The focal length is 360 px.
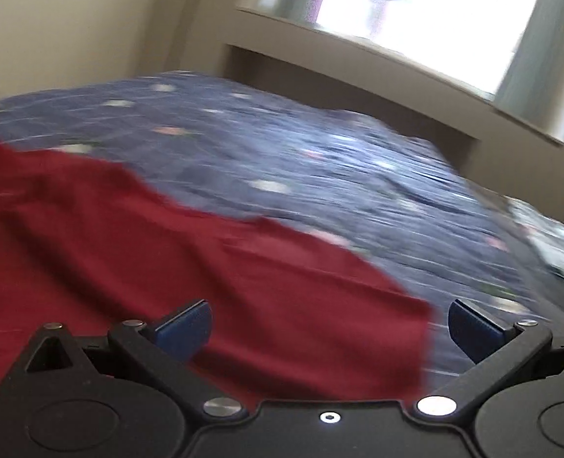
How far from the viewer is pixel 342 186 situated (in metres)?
0.588

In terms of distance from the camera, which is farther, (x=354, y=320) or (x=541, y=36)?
(x=541, y=36)

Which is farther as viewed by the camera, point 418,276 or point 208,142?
point 208,142

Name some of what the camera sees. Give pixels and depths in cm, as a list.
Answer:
- quilt (326, 165): 67.5 cm
- red garment (179, 258): 28.6 cm

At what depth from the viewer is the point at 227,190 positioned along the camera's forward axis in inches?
18.36

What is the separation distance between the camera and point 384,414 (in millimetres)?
54

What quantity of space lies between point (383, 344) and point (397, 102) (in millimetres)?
1645

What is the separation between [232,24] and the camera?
1.655 m

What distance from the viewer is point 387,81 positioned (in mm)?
1617

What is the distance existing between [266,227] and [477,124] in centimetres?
163.1

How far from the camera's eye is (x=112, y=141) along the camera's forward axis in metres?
0.481

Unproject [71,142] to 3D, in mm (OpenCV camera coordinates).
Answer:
(-294, -113, 437)

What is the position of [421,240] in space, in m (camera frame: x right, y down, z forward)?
(0.195, 0.017, 0.489)

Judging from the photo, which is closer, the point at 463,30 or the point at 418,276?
the point at 418,276

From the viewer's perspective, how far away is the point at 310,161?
677 millimetres

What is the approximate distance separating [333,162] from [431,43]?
1841 millimetres

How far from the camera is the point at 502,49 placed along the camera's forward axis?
1813 millimetres

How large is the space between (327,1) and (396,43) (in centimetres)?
52.5
